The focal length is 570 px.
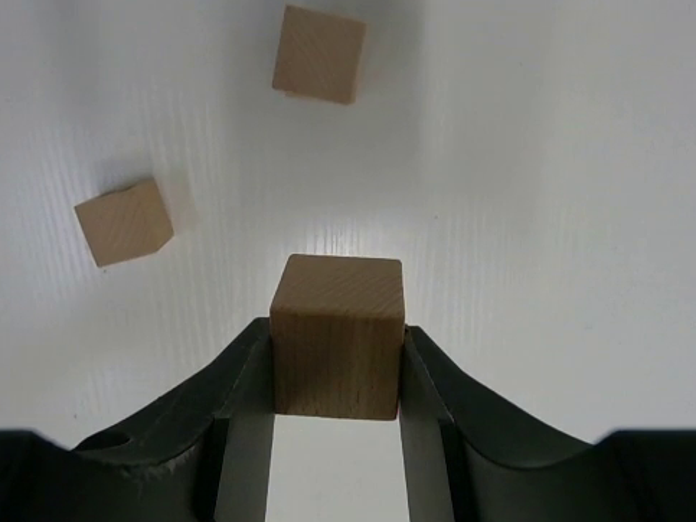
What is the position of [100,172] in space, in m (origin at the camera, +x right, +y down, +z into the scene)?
(-0.120, -0.043, 0.271)

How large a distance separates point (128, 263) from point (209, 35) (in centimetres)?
11.8

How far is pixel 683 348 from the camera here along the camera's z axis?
310 mm

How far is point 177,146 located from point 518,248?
17.6cm

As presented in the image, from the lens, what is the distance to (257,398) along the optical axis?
0.364ft

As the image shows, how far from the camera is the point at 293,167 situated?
274 mm

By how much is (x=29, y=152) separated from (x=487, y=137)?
21.9 cm

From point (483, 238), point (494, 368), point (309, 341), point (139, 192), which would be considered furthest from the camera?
point (494, 368)

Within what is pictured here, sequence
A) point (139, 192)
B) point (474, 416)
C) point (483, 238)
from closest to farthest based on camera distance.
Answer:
point (474, 416)
point (139, 192)
point (483, 238)

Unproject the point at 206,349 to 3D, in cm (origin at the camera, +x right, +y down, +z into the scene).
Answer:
(-7.5, 4.7, 30.1)

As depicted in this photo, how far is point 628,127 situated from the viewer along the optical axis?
27.3cm

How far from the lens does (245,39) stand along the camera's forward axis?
256 mm

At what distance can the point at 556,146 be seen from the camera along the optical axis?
0.275m

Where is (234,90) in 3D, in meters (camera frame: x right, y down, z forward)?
(-0.053, -0.079, 0.262)

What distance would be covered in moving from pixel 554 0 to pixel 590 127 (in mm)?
61

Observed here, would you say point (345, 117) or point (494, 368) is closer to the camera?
point (345, 117)

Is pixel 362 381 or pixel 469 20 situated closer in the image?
pixel 362 381

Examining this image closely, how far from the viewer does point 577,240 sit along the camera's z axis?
0.290 m

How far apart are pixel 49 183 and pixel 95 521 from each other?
0.263 metres

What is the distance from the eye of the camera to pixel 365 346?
0.128 meters

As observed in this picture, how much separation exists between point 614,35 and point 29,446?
0.290m

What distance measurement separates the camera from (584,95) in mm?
268

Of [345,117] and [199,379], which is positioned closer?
[199,379]
